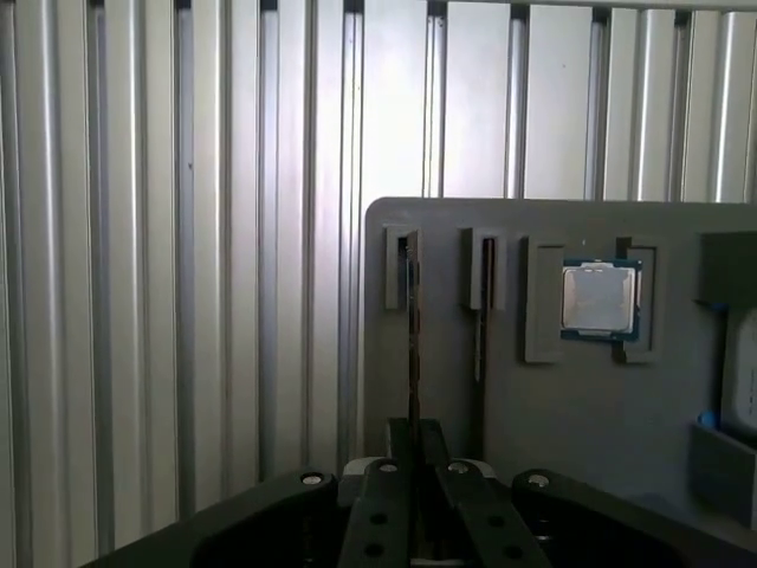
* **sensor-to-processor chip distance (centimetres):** 21
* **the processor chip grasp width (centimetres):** 3
